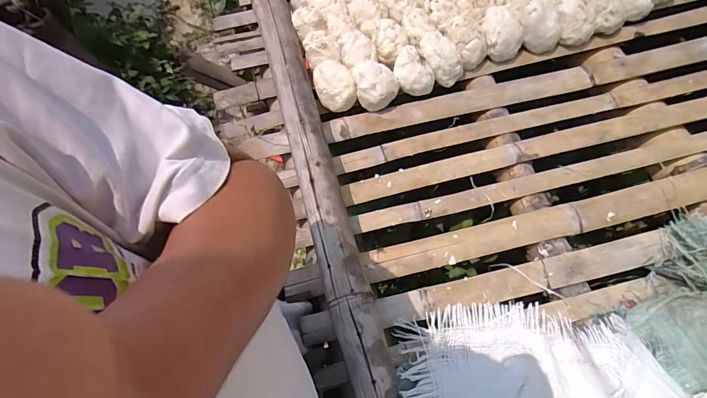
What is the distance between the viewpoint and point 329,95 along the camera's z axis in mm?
651

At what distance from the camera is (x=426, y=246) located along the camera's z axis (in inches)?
22.79

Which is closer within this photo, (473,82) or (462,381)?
(462,381)

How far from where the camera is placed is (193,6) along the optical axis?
71.78 inches

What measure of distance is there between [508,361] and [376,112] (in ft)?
1.399

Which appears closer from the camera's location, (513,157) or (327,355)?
(327,355)

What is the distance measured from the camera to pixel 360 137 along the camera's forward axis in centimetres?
66.1

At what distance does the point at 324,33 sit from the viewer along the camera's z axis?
2.202 ft

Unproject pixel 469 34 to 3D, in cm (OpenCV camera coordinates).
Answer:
(19.3, -27.2, 65.4)

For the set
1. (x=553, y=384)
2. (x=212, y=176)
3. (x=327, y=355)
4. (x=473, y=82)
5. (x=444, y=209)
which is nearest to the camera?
(x=212, y=176)

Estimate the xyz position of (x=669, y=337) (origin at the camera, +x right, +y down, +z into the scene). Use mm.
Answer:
(392, 172, 491)

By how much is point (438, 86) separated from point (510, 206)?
0.243 m

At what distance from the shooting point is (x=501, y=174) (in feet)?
2.080

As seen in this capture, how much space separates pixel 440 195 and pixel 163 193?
468mm

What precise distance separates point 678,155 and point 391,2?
53.7cm

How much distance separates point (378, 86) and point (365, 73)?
29 millimetres

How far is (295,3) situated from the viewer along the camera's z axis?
2.422ft

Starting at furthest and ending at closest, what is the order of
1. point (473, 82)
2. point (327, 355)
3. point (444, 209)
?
1. point (473, 82)
2. point (444, 209)
3. point (327, 355)

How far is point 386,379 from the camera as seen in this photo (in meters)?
0.447

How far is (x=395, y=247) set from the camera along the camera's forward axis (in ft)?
1.922

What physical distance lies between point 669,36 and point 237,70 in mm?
796

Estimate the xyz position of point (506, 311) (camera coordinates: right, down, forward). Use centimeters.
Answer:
(19.8, 14.5, 50.9)
